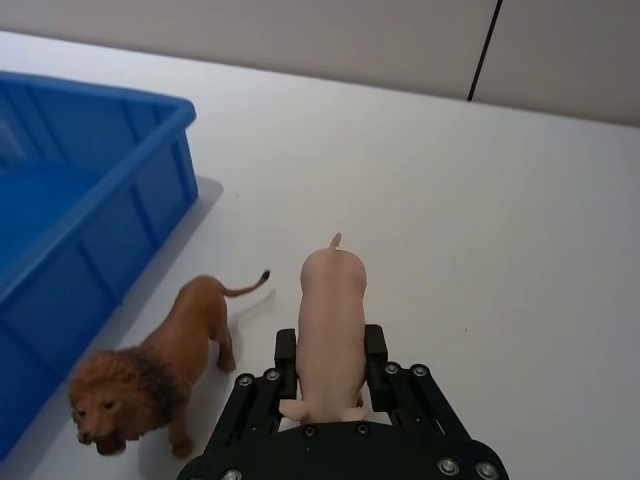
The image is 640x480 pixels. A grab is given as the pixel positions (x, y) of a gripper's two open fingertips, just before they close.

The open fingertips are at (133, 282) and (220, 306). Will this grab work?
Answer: No

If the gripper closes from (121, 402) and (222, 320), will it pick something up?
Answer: No

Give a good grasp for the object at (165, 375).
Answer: [[126, 338], [228, 379]]

